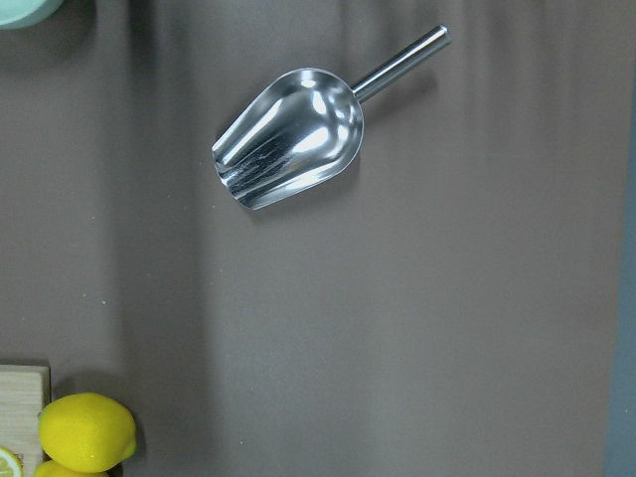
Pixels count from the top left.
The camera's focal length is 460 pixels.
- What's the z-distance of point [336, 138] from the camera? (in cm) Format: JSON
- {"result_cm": 41.1}
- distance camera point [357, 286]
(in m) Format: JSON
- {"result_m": 0.458}
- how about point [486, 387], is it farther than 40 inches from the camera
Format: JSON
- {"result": false}
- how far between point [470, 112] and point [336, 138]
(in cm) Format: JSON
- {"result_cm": 14.0}
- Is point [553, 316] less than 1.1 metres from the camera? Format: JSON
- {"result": true}
